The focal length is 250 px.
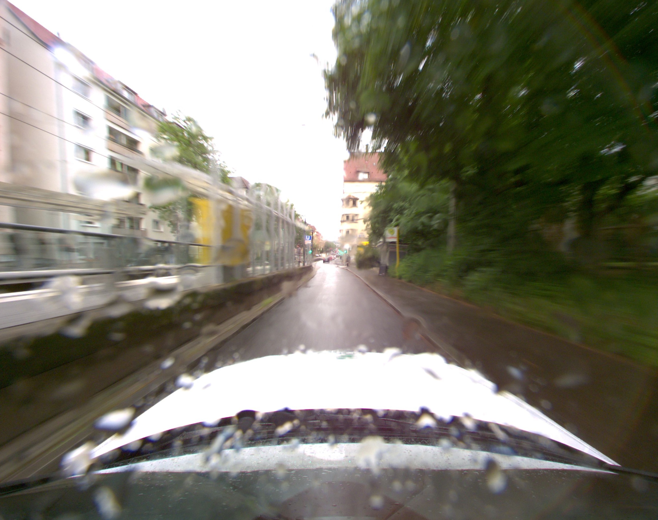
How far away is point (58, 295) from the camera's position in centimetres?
345

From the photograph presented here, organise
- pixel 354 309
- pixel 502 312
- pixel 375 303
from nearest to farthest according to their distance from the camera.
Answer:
1. pixel 502 312
2. pixel 354 309
3. pixel 375 303

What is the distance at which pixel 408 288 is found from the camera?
37.6 feet

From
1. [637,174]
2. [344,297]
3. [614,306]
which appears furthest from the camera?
[637,174]

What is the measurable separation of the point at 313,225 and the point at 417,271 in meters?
27.6

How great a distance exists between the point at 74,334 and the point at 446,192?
10.1 meters

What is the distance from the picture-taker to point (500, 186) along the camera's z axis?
8.23 meters

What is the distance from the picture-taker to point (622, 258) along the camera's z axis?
512cm

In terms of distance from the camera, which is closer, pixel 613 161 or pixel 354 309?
pixel 613 161

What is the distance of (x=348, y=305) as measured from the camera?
790 centimetres

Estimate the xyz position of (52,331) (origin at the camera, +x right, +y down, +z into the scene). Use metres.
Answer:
(-2.45, 0.63, 2.15)

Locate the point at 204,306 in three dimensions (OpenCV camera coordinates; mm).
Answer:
(-2401, 880, 4567)

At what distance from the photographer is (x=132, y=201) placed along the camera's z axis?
27893 mm

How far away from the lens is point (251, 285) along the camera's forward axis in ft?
23.5

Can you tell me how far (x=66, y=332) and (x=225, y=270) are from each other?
3.94 meters

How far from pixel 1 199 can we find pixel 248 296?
11289mm

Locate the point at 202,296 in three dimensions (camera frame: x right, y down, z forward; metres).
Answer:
(-2.43, 0.70, 4.56)

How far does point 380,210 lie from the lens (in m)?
17.6

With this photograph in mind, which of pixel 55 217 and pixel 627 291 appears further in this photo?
pixel 55 217

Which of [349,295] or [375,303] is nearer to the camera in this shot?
[375,303]

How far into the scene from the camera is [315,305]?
26.1 feet

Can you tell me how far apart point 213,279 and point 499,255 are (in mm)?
6951

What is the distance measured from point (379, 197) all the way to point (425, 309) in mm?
4060
